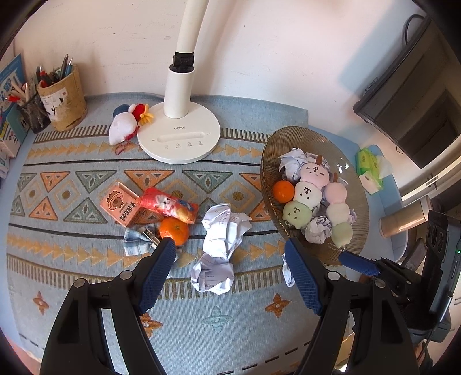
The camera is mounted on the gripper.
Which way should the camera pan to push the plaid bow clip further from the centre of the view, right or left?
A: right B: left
A
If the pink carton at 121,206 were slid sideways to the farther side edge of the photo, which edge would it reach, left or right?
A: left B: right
B
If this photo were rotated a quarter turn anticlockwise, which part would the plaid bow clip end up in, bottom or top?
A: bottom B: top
A
